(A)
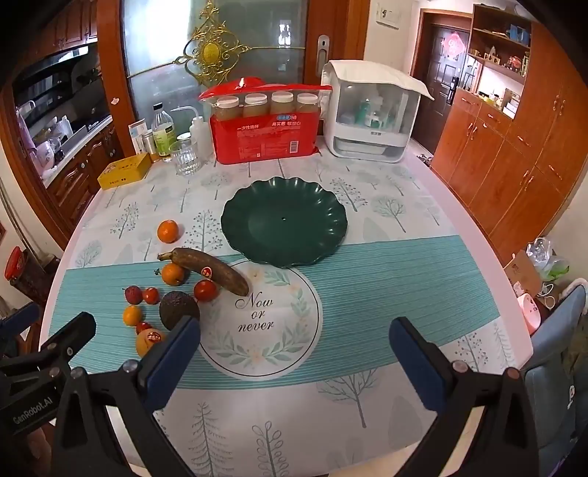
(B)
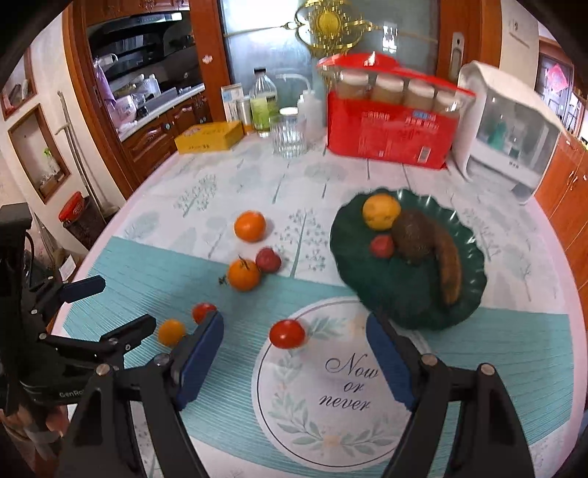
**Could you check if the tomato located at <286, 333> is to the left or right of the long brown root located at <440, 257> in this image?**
left

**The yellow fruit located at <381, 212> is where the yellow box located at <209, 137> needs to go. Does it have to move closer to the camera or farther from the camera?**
closer

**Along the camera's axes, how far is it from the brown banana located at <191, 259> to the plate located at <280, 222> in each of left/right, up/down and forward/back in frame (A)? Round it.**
14 cm to the right; 7 cm up; 10 cm forward

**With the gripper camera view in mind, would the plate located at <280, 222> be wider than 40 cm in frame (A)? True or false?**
false

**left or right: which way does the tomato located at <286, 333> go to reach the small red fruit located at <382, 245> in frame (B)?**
right

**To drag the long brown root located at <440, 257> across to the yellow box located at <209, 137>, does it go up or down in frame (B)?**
up

